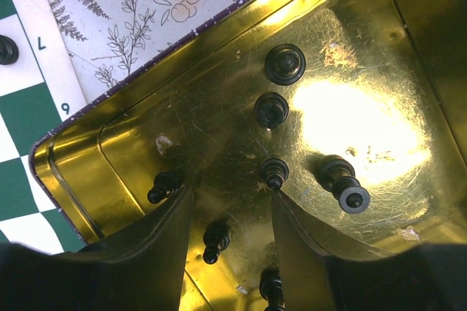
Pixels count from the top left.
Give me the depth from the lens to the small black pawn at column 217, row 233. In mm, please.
163 mm
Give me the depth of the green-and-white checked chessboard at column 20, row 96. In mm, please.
163 mm
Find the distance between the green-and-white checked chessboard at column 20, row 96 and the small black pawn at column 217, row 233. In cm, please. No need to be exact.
14 cm
